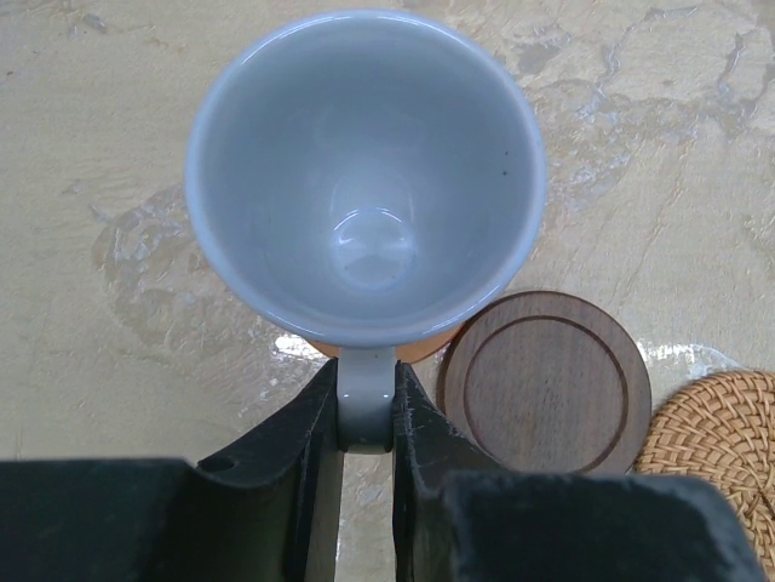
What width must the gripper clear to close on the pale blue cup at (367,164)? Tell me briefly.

Roughly 8.3cm.

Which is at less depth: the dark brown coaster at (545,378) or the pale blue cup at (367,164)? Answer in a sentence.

The pale blue cup is closest.

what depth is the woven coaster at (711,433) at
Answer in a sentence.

Its depth is about 19.6cm.

